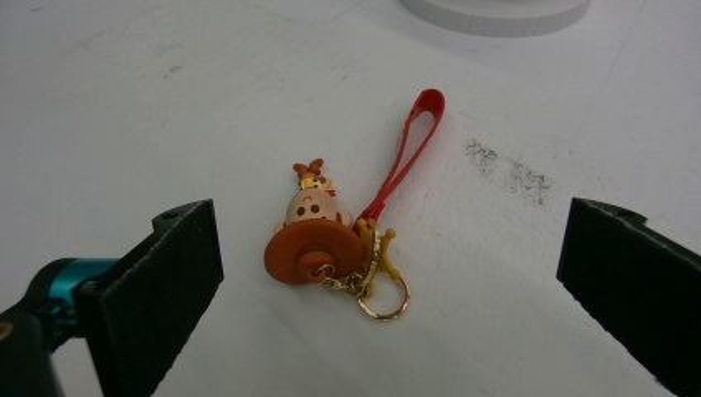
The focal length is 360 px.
From the camera, how far is the point at (615, 76), in m?
Answer:
0.244
What's the 3D distance the point at (615, 76) to the point at (298, 262), in m?
Answer:
0.250
How far into the scene is the point at (566, 32), counting from the camera, in m?
Answer:
0.277
In three-dimensional space, how far apart are the point at (566, 32) and the point at (681, 235), in m?
Answer:
0.182
how far behind the point at (627, 379), depth-wise, is the point at (681, 235), in m?
Answer:
0.036
Say the depth of the point at (298, 262). Use m.
Answer:
0.145
How far is the point at (348, 105) away from the point at (374, 260), in m?
Answer:
0.120
Say whether the point at (348, 105) is located less than 0.1 m from the camera that shot this.
Answer:
no
